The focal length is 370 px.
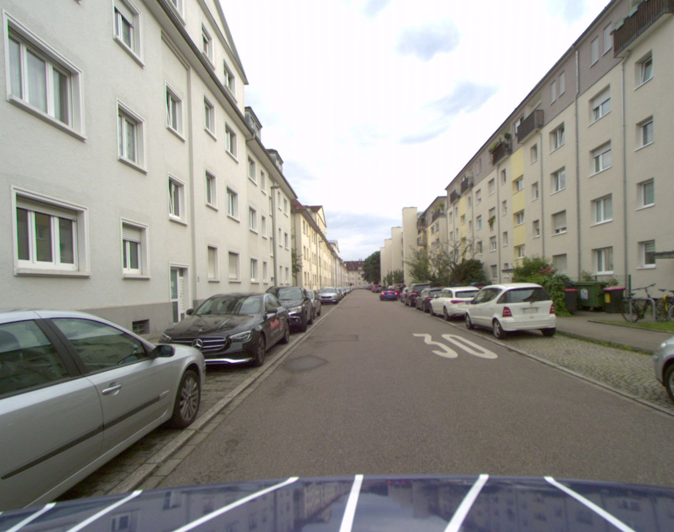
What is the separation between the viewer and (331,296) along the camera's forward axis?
109 ft

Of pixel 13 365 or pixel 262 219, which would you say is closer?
pixel 13 365

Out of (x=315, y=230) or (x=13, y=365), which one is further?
(x=315, y=230)

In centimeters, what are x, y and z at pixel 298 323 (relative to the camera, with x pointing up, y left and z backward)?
(-194, 125, -1225)

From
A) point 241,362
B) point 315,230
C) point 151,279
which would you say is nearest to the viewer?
point 241,362

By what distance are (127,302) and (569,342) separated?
39.5 feet

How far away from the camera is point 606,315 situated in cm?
1478

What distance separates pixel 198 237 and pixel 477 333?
1099cm

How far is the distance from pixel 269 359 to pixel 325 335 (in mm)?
4279

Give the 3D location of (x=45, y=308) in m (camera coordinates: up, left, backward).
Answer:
(-0.86, 5.68, -7.57)

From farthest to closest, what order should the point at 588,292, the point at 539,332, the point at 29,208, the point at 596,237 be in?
1. the point at 596,237
2. the point at 588,292
3. the point at 539,332
4. the point at 29,208

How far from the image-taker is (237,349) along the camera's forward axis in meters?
6.73

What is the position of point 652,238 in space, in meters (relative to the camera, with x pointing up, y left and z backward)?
(1.22, -13.93, -15.55)

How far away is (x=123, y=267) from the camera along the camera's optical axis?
34.2ft

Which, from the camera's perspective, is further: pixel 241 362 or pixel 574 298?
pixel 574 298

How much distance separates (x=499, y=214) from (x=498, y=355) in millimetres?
27809

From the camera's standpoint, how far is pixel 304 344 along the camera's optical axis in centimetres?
1072

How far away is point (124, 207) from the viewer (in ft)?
33.7

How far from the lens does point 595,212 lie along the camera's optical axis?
781 inches

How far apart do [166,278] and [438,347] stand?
8.78m

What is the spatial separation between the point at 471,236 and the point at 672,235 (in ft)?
89.9

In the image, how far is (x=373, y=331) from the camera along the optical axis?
1334 centimetres

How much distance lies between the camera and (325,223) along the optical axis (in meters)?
71.5
